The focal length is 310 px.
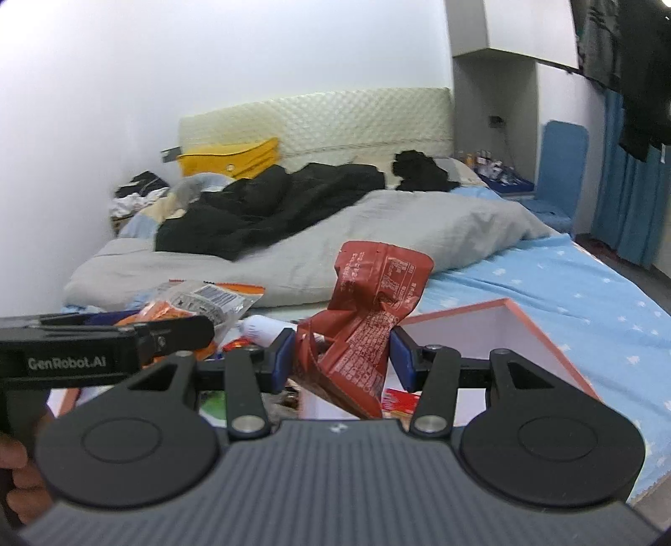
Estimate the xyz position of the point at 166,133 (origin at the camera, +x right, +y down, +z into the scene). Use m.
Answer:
(-1.232, -0.898, 1.820)

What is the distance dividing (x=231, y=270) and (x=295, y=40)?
172.3 centimetres

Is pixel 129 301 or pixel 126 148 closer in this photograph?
pixel 129 301

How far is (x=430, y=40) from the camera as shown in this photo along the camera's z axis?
166.3cm

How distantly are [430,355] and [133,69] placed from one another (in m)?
2.537

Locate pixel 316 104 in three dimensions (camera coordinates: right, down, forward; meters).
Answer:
(-0.149, -0.974, 1.768)

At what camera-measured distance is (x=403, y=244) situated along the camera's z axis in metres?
0.706

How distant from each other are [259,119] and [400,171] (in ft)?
3.141

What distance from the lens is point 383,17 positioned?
1583mm

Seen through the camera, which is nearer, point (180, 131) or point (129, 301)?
point (129, 301)

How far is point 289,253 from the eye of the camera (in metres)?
0.755

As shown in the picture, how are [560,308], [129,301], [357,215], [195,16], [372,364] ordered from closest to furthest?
[372,364], [560,308], [129,301], [357,215], [195,16]

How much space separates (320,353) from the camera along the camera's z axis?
12.7 centimetres

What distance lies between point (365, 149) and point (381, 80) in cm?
49.5

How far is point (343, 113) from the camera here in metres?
1.795

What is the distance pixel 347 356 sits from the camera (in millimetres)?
124

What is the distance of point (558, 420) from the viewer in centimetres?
4.8

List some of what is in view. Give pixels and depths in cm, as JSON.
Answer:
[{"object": "crumpled red snack packet", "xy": [369, 303], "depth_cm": 14.6}, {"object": "blue sheet", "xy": [566, 303], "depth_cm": 56.5}]
